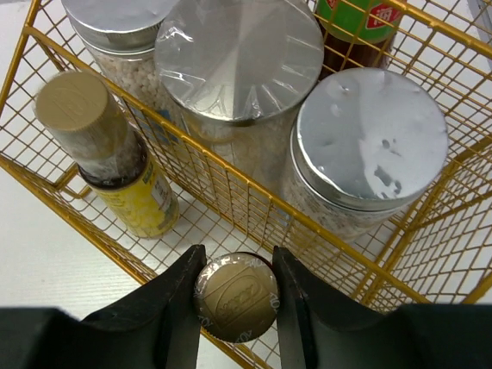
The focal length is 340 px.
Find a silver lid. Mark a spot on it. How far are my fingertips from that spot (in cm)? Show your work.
Where the fingertips would meet: at (238, 253), depth ≈ 14.9 cm
Silver lid: at (238, 62), depth ≈ 13.3 cm
Forward = object depth - fingertip depth = 13.3 - 14.9 = -1.6 cm
Right of the fingertips ≈ 0.0 cm
Down from the fingertips ≈ -7.7 cm
Total distance = √(forward² + right² + down²) = √((-1.6)² + 0.0² + (-7.7)²) = 7.9 cm
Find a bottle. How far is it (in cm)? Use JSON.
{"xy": [343, 21], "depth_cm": 15.1}
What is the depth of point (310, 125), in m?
0.127
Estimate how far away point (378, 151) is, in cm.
12.2
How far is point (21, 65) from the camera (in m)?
0.359
